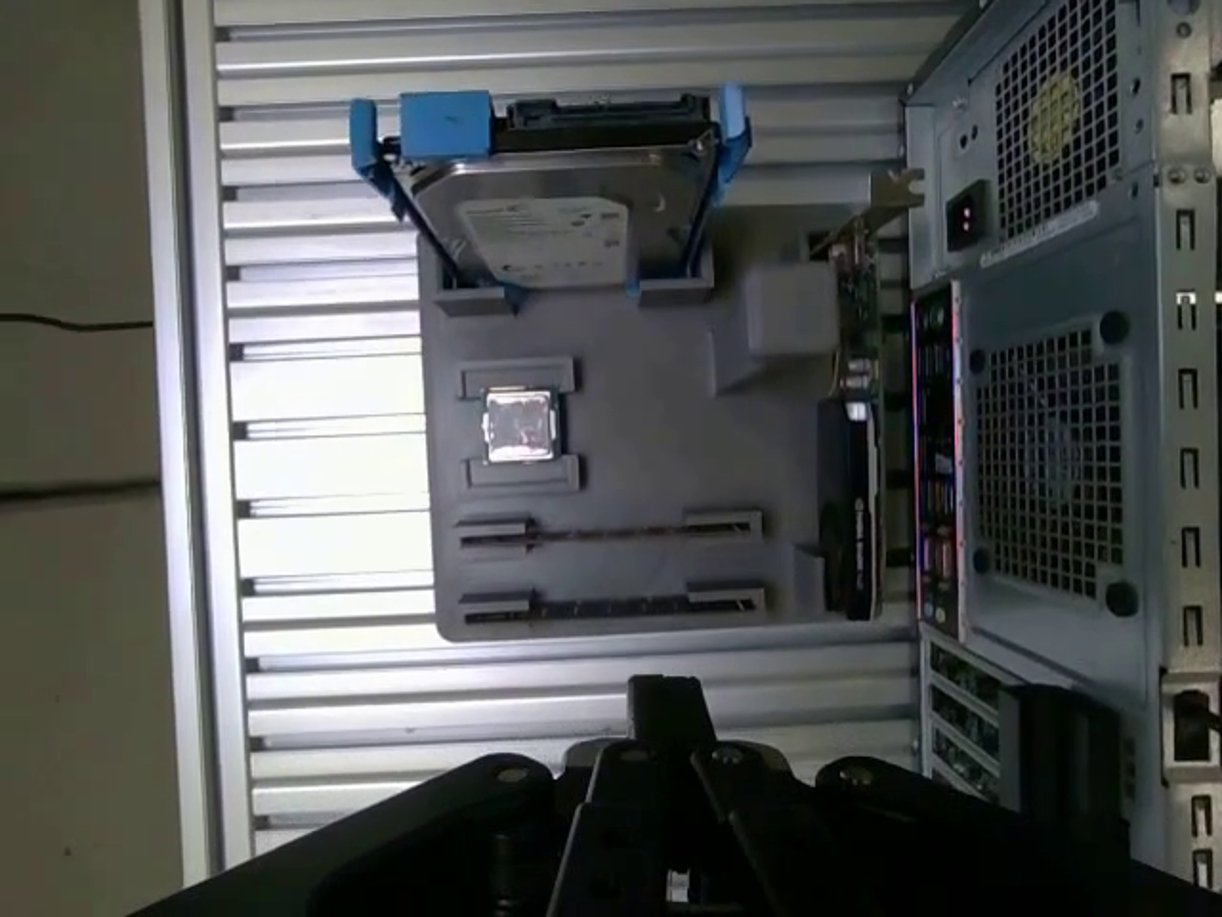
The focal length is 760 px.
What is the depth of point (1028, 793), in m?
0.244
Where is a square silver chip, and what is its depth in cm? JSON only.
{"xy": [520, 415], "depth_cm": 35.9}
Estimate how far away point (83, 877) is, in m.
1.215
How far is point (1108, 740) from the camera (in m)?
0.228
